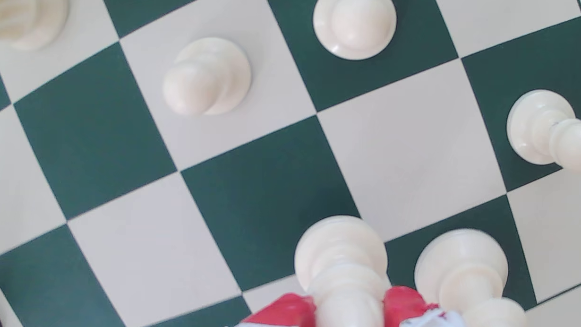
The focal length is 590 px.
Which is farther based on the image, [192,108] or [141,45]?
[141,45]

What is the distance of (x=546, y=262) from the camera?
141 millimetres

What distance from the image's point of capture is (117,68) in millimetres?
132

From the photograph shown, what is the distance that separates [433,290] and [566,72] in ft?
0.209

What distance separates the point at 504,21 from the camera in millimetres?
126

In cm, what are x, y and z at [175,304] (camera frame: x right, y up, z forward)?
(-3.1, -3.7, 14.8)

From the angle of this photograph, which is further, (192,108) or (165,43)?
(165,43)

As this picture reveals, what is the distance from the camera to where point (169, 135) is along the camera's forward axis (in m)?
0.136

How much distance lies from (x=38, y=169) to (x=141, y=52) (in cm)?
4.2

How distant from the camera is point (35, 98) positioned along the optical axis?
13.5cm

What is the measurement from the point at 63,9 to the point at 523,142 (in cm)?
11.5

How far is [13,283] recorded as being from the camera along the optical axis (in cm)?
14.9

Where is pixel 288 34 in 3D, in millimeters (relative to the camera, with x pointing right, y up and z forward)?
(-1, 29, 129)

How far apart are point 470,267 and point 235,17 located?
0.260 ft

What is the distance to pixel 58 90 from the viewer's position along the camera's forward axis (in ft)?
0.440

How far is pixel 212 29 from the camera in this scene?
0.129 meters

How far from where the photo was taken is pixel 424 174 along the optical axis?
136mm

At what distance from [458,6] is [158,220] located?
89 mm

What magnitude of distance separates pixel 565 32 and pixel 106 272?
0.133 m

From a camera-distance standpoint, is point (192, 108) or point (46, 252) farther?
point (46, 252)

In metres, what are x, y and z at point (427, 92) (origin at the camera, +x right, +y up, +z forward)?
(0.031, 0.017, 0.131)
